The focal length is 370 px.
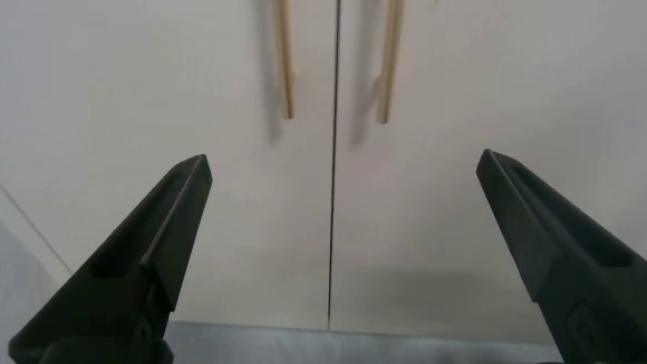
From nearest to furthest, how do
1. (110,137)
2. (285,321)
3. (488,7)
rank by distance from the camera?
(488,7), (110,137), (285,321)

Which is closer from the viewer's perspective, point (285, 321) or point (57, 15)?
point (57, 15)

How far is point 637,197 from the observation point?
386 millimetres

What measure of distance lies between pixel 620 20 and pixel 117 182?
1.538ft

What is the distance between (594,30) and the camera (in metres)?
0.267

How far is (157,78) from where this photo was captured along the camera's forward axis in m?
0.297

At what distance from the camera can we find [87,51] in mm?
281

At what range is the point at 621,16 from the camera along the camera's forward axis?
0.260 m

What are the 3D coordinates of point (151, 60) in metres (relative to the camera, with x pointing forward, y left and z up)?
(0.286, 0.139, 0.098)

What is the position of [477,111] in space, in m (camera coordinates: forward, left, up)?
(0.315, -0.135, 0.062)

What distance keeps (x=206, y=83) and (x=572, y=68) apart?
29.9 cm

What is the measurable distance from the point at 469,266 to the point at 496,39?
31.0 centimetres

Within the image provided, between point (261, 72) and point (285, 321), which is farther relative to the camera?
point (285, 321)

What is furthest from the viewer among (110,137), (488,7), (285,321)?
(285,321)

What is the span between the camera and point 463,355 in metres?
0.723

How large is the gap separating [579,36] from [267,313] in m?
0.529

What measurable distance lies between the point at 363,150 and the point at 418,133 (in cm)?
5.4

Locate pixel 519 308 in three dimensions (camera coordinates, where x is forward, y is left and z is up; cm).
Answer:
(56.2, -30.6, -19.8)

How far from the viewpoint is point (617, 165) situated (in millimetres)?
356

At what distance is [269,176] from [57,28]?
8.38 inches

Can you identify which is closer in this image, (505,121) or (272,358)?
(505,121)

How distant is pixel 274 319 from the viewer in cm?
59.3

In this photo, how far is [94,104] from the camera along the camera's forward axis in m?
0.314
